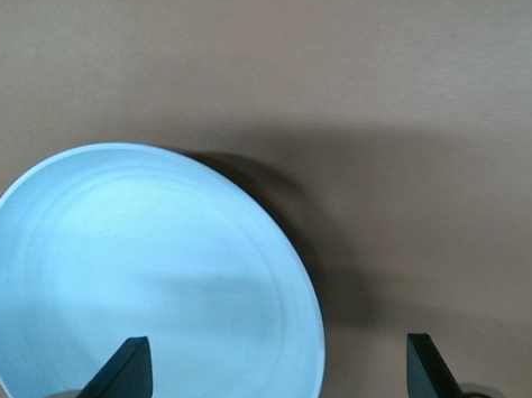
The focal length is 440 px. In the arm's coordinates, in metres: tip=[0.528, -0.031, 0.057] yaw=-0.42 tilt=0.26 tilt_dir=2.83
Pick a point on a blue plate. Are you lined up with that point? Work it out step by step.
Blue plate: pixel (148, 285)
Going straight down, the gripper lands at: (312, 292)
Offset right in the image ~ -0.101 m
Offset up in the image ~ -0.010 m
Image right, in the arm's axes = (cos(yaw), sin(yaw)) = (cos(-0.42), sin(-0.42)) = (0.913, -0.408)
Image up, in the arm's axes = (-sin(yaw), cos(yaw)) = (0.408, 0.913)
Move = offset right * image right + offset up * image up = -0.101 * (0.913, -0.408) + (-0.010) * (0.408, 0.913) = (-0.096, 0.032) m
Goal = tip + move = (0.528, -0.031) + (-0.096, 0.032) = (0.432, 0.001) m
Distance to move = sqrt((-0.096)**2 + 0.032**2) = 0.101 m
Lined up (within 0.02 m)? 0.101 >= 0.02, so no
